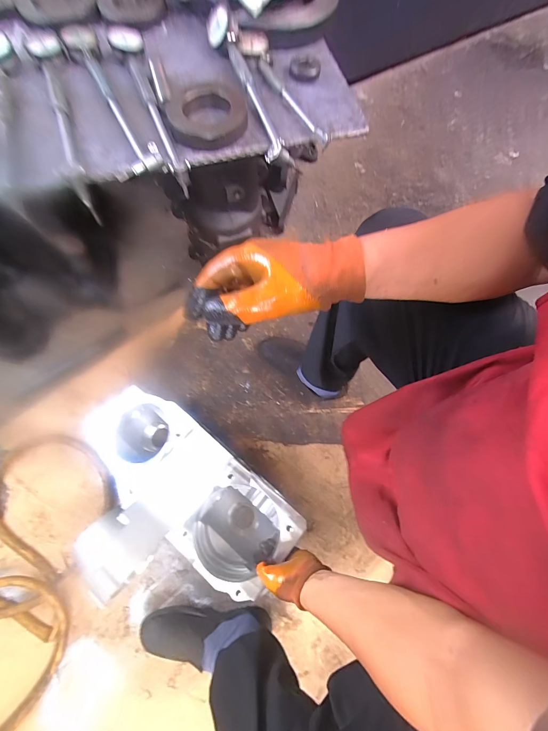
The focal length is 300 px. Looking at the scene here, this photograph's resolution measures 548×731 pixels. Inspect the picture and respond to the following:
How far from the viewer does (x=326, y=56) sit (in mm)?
528

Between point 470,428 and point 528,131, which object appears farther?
point 528,131

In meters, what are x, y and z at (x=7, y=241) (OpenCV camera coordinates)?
(-0.560, -0.260, 0.630)

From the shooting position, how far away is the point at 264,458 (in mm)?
752

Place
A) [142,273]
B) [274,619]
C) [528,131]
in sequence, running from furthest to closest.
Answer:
[528,131] > [142,273] > [274,619]

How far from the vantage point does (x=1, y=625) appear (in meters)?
0.614

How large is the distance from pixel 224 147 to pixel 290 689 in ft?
2.582

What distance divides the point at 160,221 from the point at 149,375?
55.7 centimetres

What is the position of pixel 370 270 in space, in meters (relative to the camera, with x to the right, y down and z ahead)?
(0.091, -0.089, 0.281)

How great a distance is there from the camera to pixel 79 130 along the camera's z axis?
18.22 inches

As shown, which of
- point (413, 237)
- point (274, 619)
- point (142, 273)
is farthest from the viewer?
point (142, 273)

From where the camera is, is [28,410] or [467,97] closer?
[28,410]

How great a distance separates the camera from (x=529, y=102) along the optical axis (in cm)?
121.4

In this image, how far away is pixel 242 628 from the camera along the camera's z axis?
57.6 centimetres

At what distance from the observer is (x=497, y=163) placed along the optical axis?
1.106 metres

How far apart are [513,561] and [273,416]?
573mm

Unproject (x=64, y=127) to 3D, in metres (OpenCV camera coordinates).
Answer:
(-0.310, -0.352, 0.445)

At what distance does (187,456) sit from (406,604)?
0.446 metres

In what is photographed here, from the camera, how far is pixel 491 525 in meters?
0.269

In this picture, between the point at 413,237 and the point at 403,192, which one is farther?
the point at 403,192

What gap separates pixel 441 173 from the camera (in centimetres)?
109.5

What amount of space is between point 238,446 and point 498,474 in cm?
57.4

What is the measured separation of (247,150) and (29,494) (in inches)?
34.60
